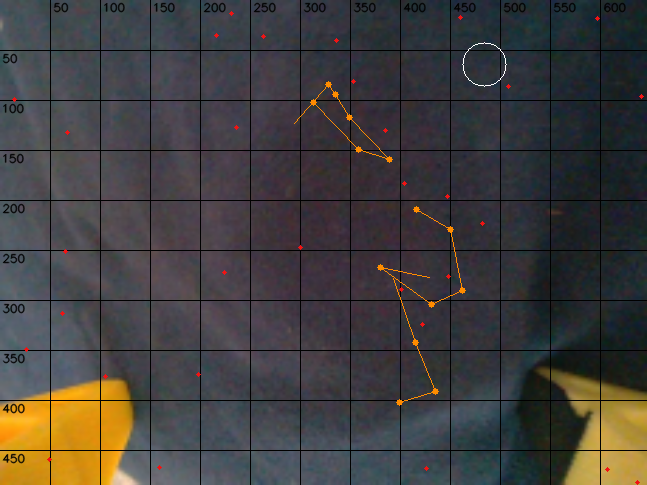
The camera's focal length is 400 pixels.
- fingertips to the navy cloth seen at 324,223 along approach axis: 19 mm
